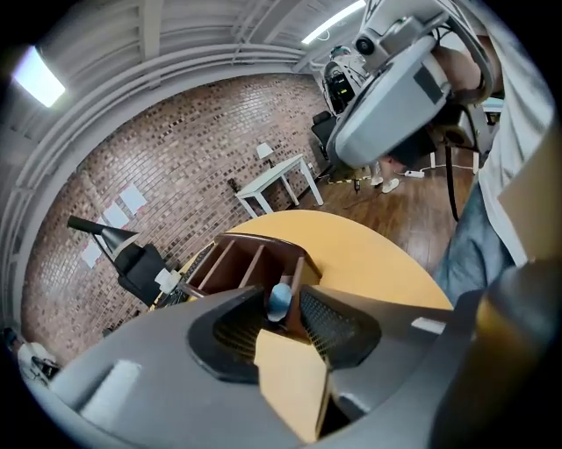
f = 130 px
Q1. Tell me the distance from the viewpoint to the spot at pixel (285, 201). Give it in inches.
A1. 85.1 inches

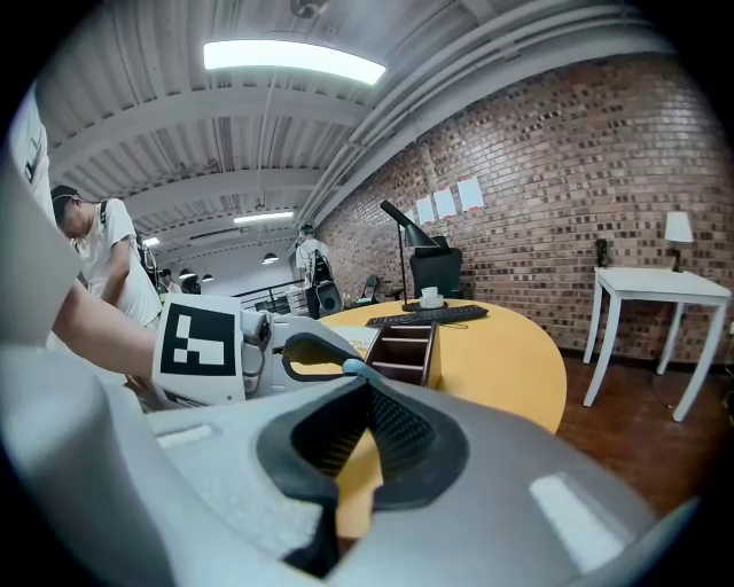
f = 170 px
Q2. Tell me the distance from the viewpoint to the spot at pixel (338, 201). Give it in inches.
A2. 131.0 inches

